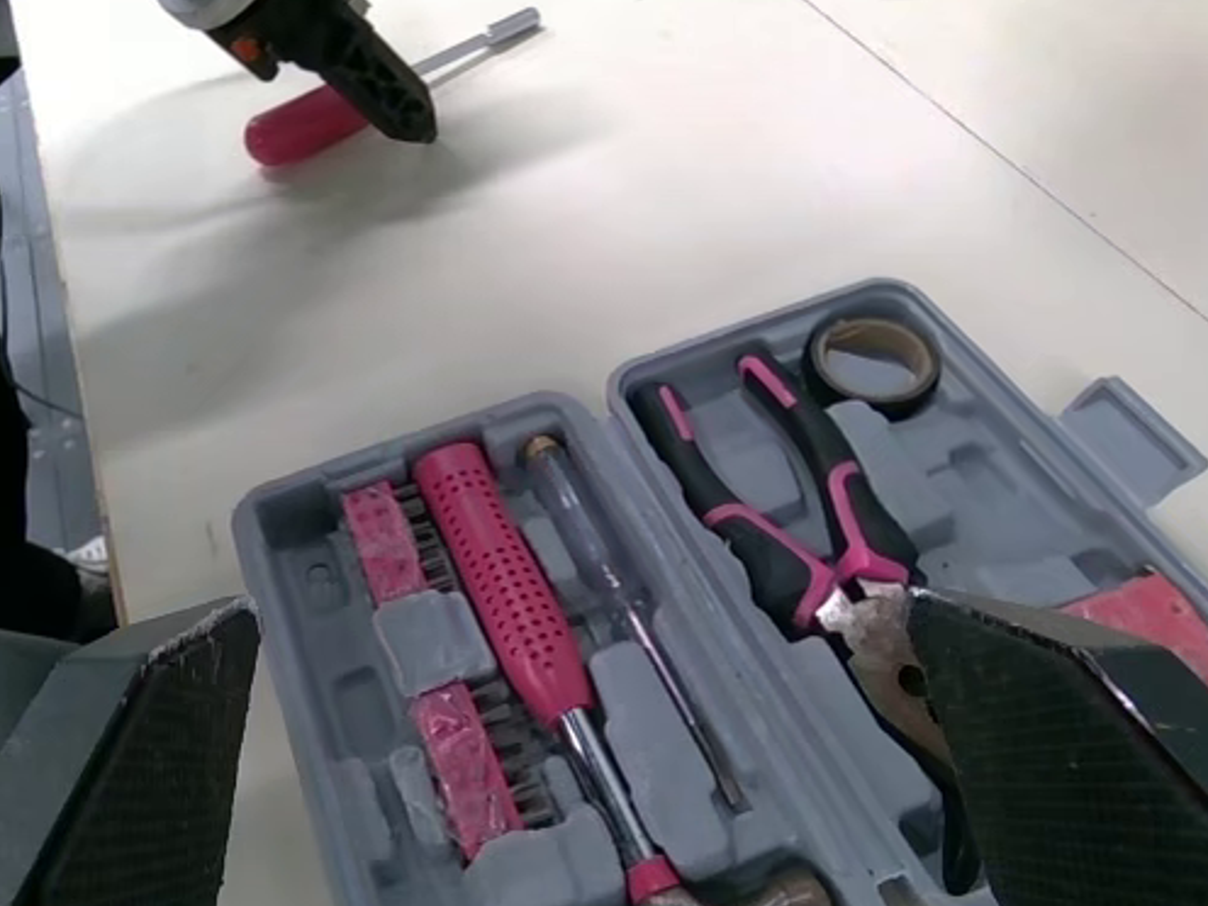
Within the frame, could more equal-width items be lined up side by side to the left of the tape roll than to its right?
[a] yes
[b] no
a
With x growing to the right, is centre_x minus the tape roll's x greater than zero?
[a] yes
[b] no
b
